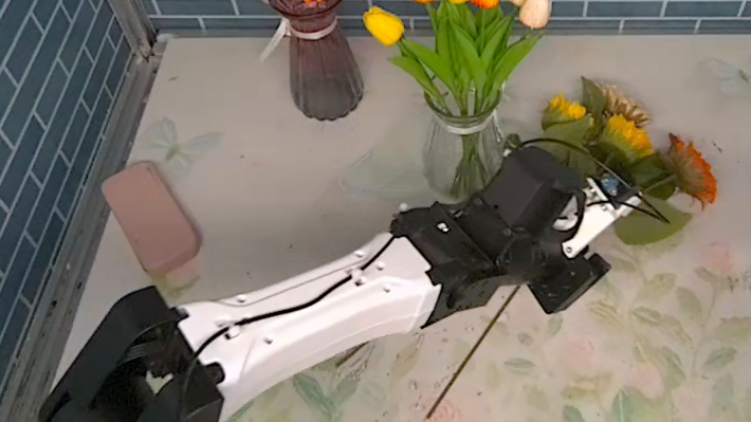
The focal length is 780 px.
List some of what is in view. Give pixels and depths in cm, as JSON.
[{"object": "beige daisy flower", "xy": [616, 102], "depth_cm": 106.7}, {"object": "purple glass vase", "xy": [325, 81], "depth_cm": 108.0}]
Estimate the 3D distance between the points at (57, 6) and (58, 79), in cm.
9.7
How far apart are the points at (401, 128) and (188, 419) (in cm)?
71.5
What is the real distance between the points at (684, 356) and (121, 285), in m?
0.688
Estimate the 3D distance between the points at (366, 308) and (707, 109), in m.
0.767
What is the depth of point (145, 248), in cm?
98.0
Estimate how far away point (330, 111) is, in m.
1.113
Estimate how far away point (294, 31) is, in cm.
101.8
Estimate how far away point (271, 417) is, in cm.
85.8
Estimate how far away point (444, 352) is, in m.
0.908
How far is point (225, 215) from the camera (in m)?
1.012
